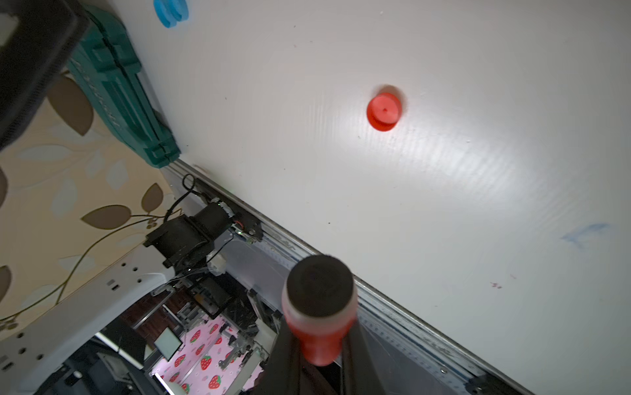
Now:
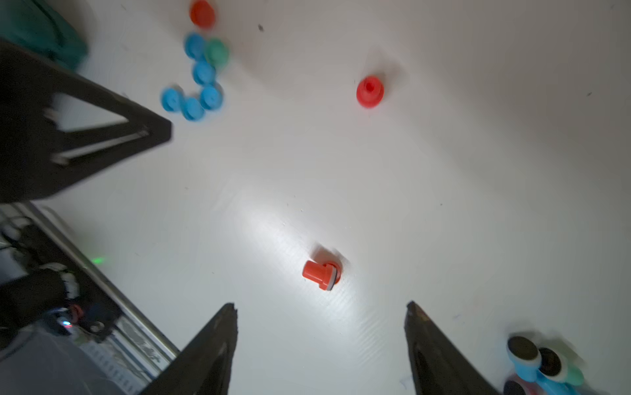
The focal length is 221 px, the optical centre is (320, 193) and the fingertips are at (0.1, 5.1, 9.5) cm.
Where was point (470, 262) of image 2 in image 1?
out of view
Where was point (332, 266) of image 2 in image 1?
[388, 99]
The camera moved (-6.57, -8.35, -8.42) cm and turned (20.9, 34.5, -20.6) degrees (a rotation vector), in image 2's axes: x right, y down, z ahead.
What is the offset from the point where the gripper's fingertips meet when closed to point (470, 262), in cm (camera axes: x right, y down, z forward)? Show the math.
Match in image 1: out of view, so can't triangulate
Depth ≈ 23.9 cm
Right of the camera ≈ 16.1 cm
Down from the camera ≈ 7.0 cm
Offset = (right, down, depth) - fingertips = (16.1, 7.0, 23.9) - (0.1, 5.1, 9.5) = (16.0, 1.9, 14.4) cm
Would closing now pinch that exact spot? no
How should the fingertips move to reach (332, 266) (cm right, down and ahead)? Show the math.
Match in image 1: (388, 99)
Lens distortion: small, but non-square pixels can throw off triangulation
Depth ≈ 26.0 cm
Right of the camera ≈ 1.4 cm
Down from the camera ≈ 8.0 cm
Offset = (right, down, depth) - fingertips = (1.4, 8.0, 26.0) - (0.1, 5.1, 9.5) = (1.3, 2.9, 16.5) cm
Would closing now pinch that exact spot? no
